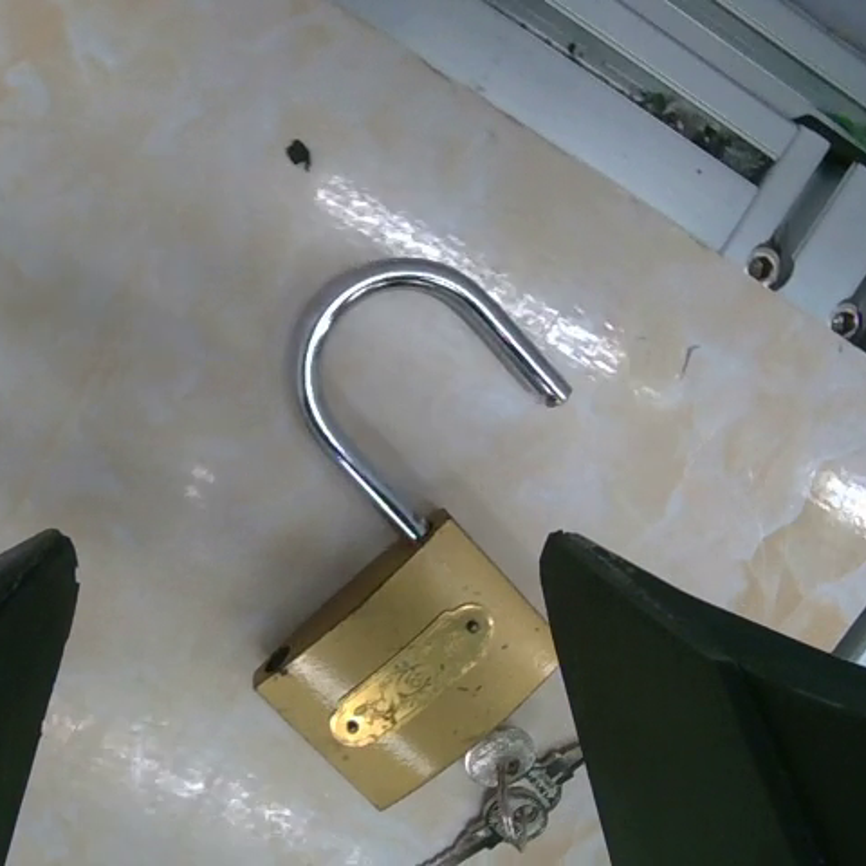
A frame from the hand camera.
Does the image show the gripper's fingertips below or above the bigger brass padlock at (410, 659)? above
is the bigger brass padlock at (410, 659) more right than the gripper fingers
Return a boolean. true
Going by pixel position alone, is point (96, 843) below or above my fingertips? below
